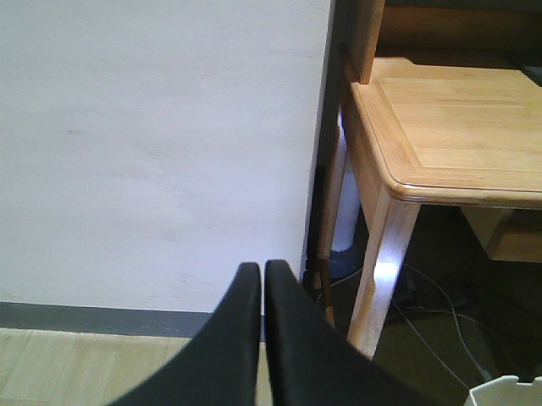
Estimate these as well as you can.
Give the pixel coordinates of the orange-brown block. I can't see the orange-brown block here.
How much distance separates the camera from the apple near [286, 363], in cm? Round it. I can't spot any apple.
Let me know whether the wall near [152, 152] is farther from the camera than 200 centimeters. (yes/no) No
